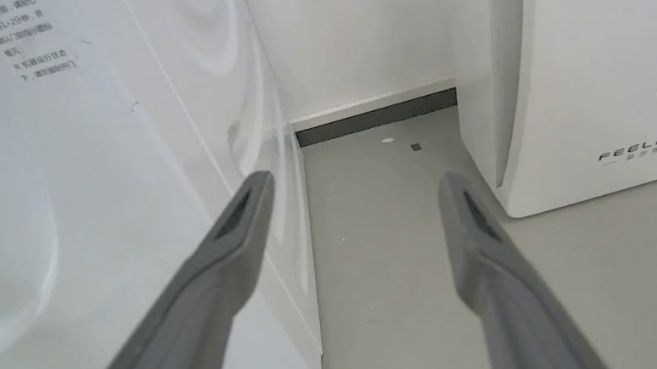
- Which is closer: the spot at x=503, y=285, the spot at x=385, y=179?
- The spot at x=503, y=285.
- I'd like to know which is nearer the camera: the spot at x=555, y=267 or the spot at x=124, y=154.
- The spot at x=124, y=154.
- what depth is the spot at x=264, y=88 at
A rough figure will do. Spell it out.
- Six hundred thirty-seven millimetres.
